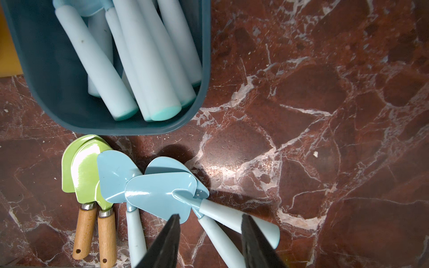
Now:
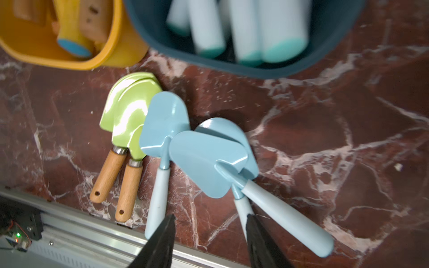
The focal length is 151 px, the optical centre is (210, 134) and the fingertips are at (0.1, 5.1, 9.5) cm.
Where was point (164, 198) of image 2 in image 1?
[139, 236]
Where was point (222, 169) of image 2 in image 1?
[179, 196]
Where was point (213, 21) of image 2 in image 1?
[118, 93]
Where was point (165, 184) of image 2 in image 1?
[137, 223]
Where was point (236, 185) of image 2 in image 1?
[194, 207]
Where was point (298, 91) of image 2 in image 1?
[219, 116]
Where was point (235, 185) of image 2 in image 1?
[193, 207]
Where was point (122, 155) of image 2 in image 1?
[92, 209]
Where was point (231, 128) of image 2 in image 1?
[173, 162]
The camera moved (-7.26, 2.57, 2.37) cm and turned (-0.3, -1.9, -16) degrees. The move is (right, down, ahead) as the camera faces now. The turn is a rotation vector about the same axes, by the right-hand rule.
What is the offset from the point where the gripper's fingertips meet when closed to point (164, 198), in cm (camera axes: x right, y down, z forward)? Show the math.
Match in image 1: (139, 236)
Lens distortion: small
Without the rotation = (139, 236) rotated by (0.3, 1.9, 16) degrees = (121, 211)
Shift in x = 121 - 164 = -43 px
Pixels from centre = 121 - 210 = -89 px
Depth = (focal length × move right - pixels from centre × move ahead) / shift = (151 × (-7.26) - (-89) × 2.37) / (-43) = (-1096.26 - (-210.93)) / (-43) = -885.33 / (-43) = 20.6 cm
Right of the camera ≈ -6.3 cm
Down from the camera ≈ 8.2 cm
From the fingertips = (right, down, depth) - fingertips = (-6.3, 8.2, 20.6) - (0.1, 5.1, 9.5) = (-6.4, 3.1, 11.1) cm
Between the fingers? no
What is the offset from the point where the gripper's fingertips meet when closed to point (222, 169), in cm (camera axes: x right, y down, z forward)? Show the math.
Match in image 1: (179, 196)
Lens distortion: small
Without the rotation = (179, 196) rotated by (0.3, 1.9, 16) degrees = (169, 184)
Shift in x = 169 - 222 = -53 px
Pixels from centre = 169 - 210 = -41 px
Depth = (focal length × move right - pixels from centre × move ahead) / shift = (151 × (-7.26) - (-41) × 2.37) / (-53) = (-1096.26 - (-97.17)) / (-53) = -999.09 / (-53) = 18.9 cm
Right of the camera ≈ 1.5 cm
Down from the camera ≈ 4.0 cm
From the fingertips = (right, down, depth) - fingertips = (1.5, 4.0, 18.9) - (0.1, 5.1, 9.5) = (1.4, -1.1, 9.4) cm
Between the fingers? no
